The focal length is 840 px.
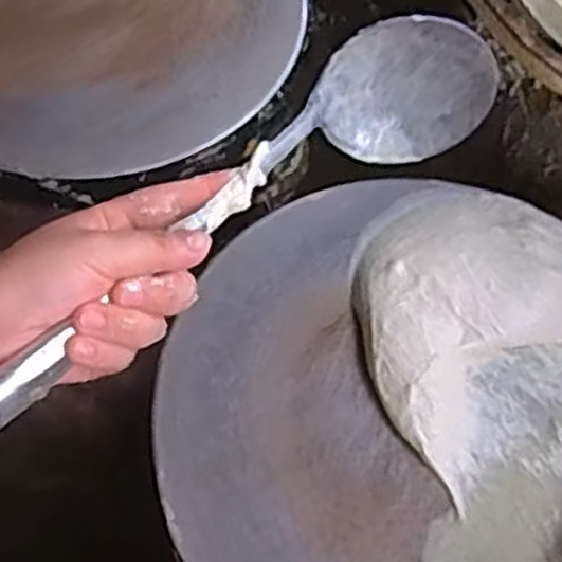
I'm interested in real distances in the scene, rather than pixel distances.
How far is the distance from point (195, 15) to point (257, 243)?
224mm

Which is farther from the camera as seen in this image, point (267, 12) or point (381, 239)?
point (267, 12)

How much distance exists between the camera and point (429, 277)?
58.6 cm

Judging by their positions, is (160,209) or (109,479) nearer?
(160,209)

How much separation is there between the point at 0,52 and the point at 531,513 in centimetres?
52.5

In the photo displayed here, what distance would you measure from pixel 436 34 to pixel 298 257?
8.16 inches

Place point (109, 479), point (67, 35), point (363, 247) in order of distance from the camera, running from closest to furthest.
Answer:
1. point (363, 247)
2. point (67, 35)
3. point (109, 479)

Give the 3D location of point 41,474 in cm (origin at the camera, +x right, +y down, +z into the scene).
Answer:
(-40.6, 32.8, 139.6)

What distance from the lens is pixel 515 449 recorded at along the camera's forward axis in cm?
55.5

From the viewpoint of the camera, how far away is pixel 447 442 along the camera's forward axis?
21.44 inches

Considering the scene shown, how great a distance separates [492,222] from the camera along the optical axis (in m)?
0.623

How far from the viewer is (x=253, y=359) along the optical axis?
563 millimetres

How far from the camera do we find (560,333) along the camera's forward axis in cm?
59.3

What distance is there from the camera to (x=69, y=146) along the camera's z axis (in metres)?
0.635

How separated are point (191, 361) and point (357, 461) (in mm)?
124

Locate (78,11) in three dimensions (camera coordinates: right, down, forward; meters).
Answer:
(-0.170, -0.227, 0.687)

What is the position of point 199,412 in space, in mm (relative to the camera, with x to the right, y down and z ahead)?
(-54, 85, 545)

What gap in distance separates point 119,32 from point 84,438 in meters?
0.898

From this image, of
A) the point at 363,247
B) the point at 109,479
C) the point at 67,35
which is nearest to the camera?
the point at 363,247

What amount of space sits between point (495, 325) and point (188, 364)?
0.206 meters

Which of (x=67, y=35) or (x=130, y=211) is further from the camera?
(x=67, y=35)

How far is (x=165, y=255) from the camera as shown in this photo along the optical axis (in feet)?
1.218

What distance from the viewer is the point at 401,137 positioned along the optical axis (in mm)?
484
